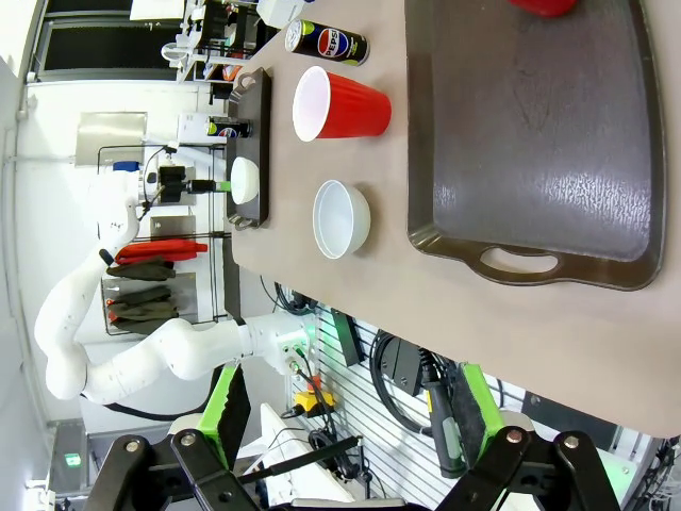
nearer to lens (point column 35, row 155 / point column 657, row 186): Point column 657, row 186.
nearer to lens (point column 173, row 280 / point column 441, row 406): Point column 441, row 406.
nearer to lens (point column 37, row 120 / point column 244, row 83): Point column 244, row 83.
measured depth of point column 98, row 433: 291 centimeters.
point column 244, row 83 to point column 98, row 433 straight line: 357 centimeters.
